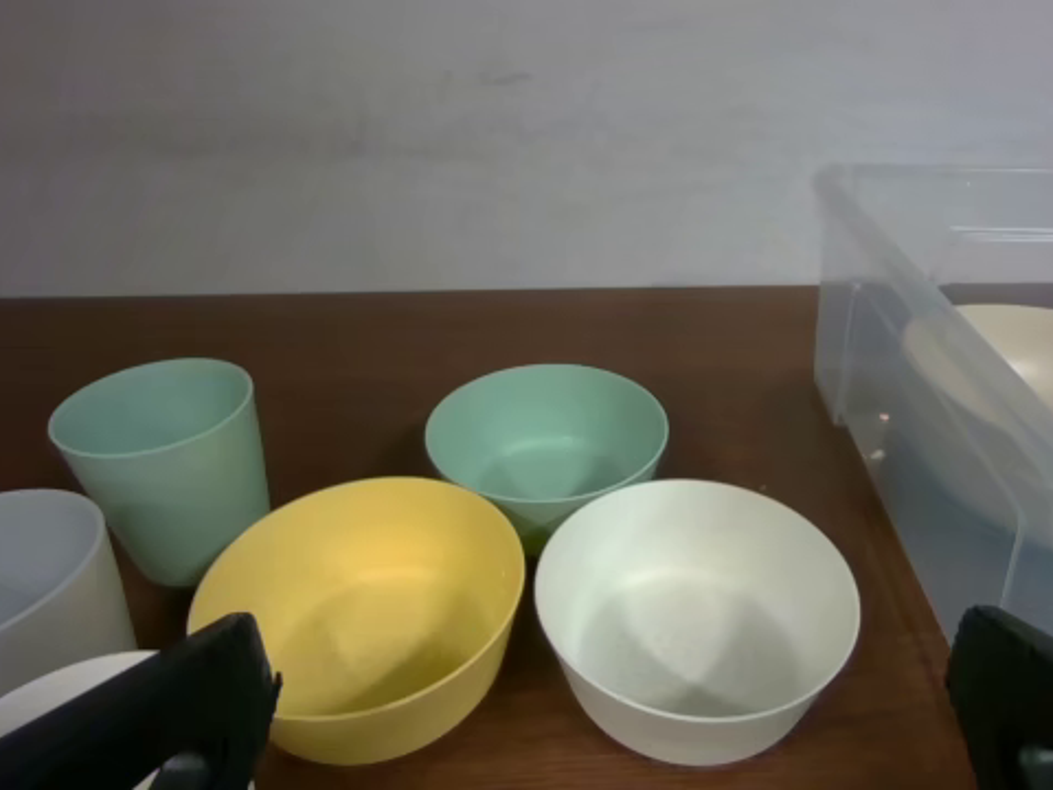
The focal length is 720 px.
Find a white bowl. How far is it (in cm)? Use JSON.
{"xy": [696, 595], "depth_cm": 31.7}
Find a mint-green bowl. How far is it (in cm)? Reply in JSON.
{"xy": [551, 431], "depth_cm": 41.6}
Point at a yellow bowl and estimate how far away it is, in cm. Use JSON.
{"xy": [376, 571], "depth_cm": 32.2}
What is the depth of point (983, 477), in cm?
25.1
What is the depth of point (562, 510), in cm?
30.6
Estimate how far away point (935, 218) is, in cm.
44.4
